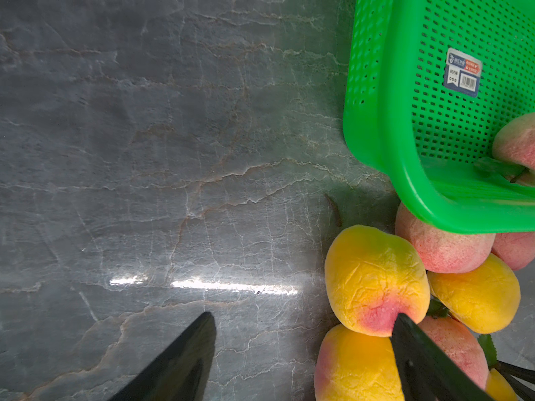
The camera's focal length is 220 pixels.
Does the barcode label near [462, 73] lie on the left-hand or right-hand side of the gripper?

right

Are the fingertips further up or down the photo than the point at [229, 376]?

up

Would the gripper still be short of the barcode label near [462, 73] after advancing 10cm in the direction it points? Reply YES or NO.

YES

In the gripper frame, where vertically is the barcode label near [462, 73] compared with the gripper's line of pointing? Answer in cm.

up 9.2

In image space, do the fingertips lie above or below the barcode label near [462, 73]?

below

